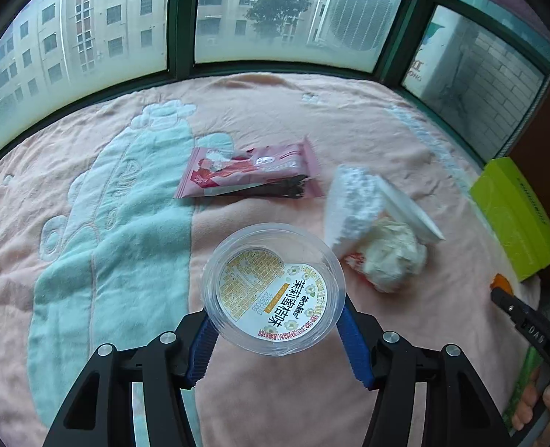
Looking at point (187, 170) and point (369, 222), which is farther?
point (187, 170)

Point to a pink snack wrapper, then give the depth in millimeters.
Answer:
[249,172], 195 millimeters

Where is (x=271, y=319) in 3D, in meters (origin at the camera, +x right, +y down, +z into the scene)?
(-0.001, 0.043, 0.097)

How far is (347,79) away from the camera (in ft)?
1.694

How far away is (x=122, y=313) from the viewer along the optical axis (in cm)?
13.0

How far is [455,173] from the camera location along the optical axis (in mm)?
334

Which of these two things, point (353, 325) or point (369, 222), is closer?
point (353, 325)

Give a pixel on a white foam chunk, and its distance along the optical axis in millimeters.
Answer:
(352, 207), 140 millimeters

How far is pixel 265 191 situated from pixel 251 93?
0.243m

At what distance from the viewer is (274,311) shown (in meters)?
0.100

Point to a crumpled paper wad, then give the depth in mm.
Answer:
[392, 255], 135 mm

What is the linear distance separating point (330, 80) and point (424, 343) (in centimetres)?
54.6

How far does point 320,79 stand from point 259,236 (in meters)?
0.499

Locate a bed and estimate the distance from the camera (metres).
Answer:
(241, 108), 0.307 metres

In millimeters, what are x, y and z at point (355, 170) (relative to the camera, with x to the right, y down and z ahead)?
(60, -40, 161)

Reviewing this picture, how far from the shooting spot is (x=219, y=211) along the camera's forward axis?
7.42 inches

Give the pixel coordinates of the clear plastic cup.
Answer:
(272, 287)

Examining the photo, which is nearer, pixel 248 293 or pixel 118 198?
pixel 248 293

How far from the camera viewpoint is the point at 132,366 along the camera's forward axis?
0.058 metres

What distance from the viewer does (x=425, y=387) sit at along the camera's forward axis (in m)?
0.123

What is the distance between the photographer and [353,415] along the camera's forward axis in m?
0.111

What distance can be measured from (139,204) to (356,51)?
27.38 inches
